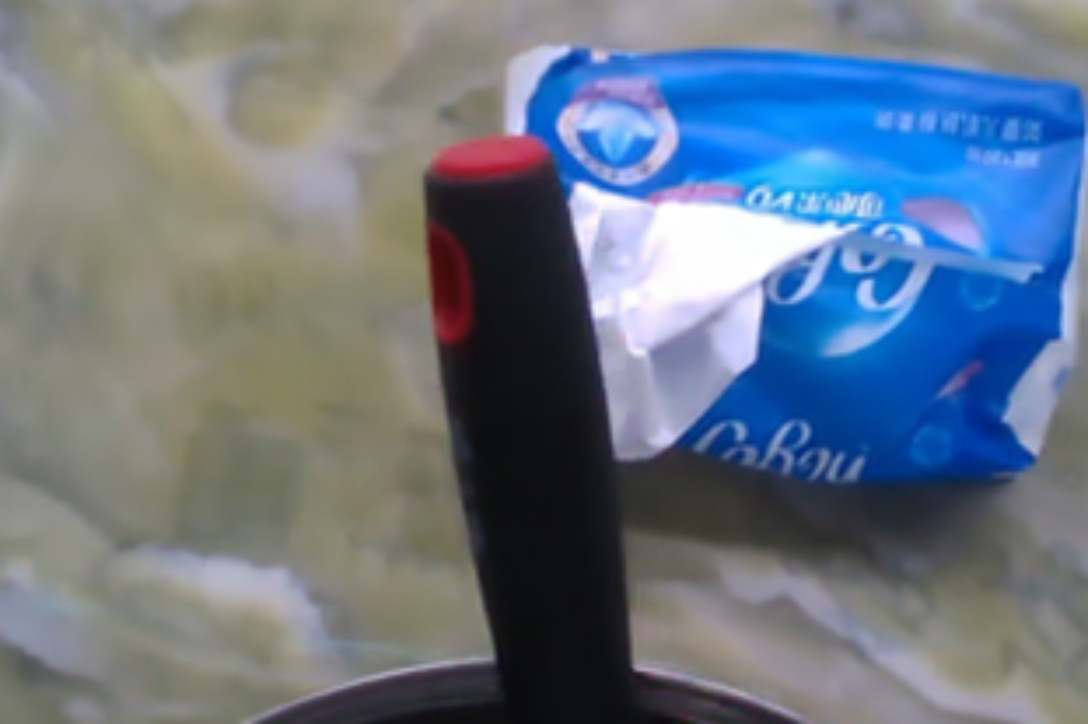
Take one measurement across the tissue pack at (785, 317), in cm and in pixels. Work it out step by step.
True span ≈ 10.6 cm
Edge pixels: (776, 471), (802, 52)
Span in pixels = √((802 − 776)² + (471 − 52)²) = 420 px
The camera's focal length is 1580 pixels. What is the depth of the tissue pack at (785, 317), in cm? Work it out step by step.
Distance = focal length × true span / span in pixels = 1580 × 10.6 / 420 = 39.9 cm
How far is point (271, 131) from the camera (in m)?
0.426
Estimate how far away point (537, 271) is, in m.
0.233
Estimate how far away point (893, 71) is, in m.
0.401
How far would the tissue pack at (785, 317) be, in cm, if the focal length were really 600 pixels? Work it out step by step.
Distance = focal length × true span / span in pixels = 600 × 10.6 / 420 = 15.1 cm
